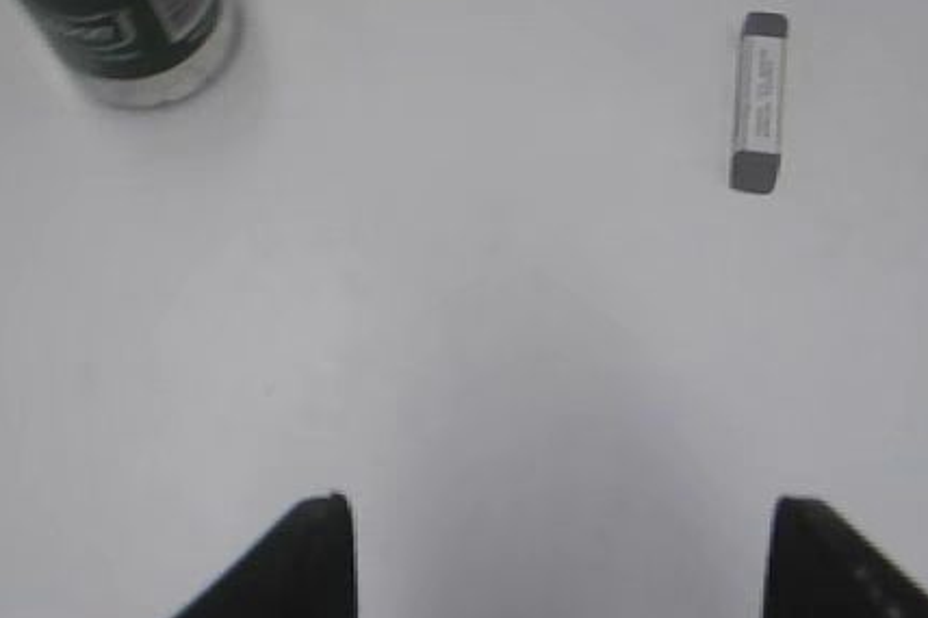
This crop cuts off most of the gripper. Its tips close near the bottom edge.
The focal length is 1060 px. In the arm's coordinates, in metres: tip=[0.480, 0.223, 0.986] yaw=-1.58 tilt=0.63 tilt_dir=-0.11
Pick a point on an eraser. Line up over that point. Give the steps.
Eraser: at (764, 33)
Spot straight below the gripper: (492, 587)
Error right in the image ≈ 0.091 m
Error up in the image ≈ 0.189 m
Image right, in the arm's axes = (cos(yaw), sin(yaw)) = (cos(-1.58), sin(-1.58)) = (-0.009, -1.000)
Image up, in the arm's axes = (-sin(yaw), cos(yaw)) = (1.000, -0.009)
Move = error right * image right + error up * image up = 0.091 * (-0.009, -1.000) + 0.189 * (1.000, -0.009) = (0.188, -0.093) m
New position = tip + move = (0.480, 0.223) + (0.188, -0.093) = (0.668, 0.130) m
Distance to move = sqrt(0.188^2 + (-0.093)^2) = 0.210 m
Lined up before the move (within 0.02 m)? 0.210 >= 0.02, so no
